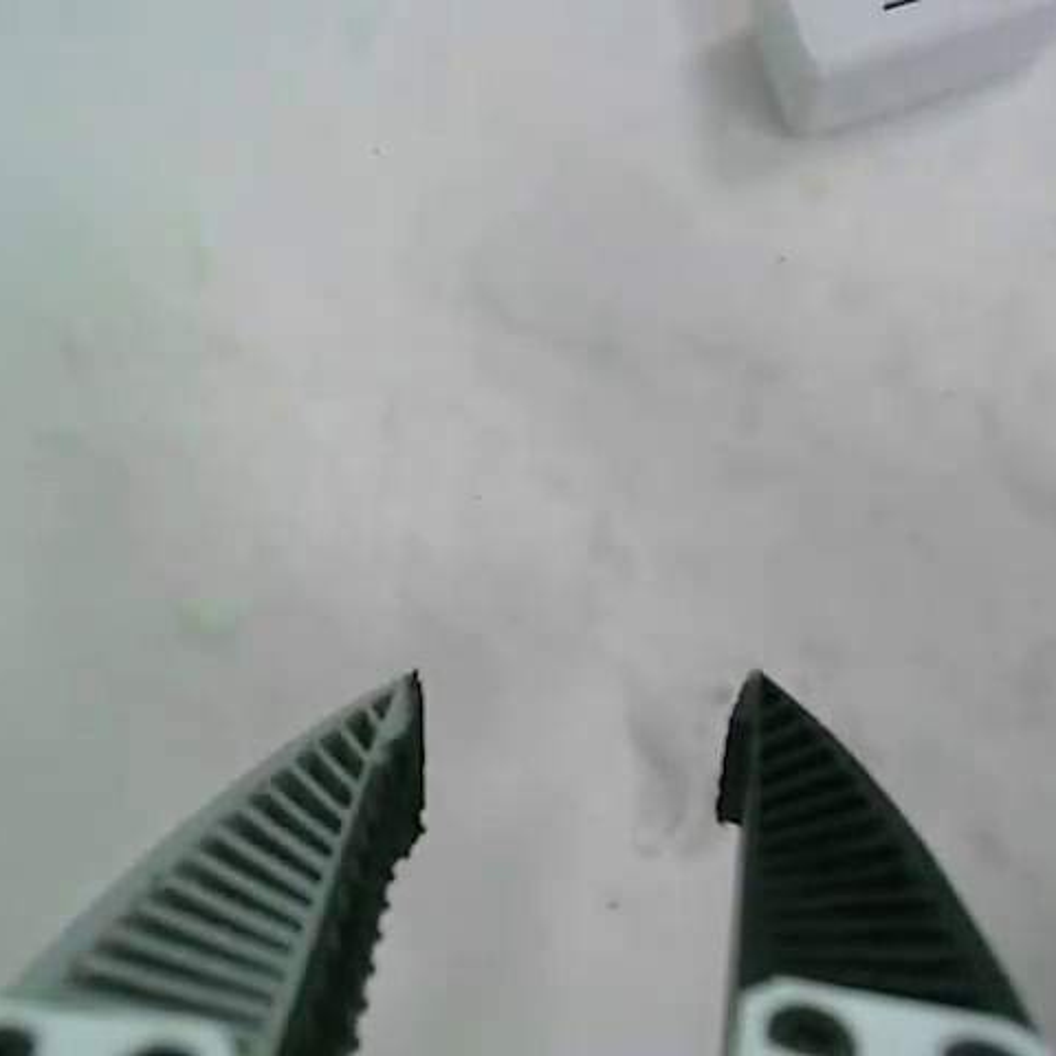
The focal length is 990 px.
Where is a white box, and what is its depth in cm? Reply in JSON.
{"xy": [900, 45], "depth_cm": 16.7}
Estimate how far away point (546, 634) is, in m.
0.179
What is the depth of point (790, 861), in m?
0.096
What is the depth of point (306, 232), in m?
0.204
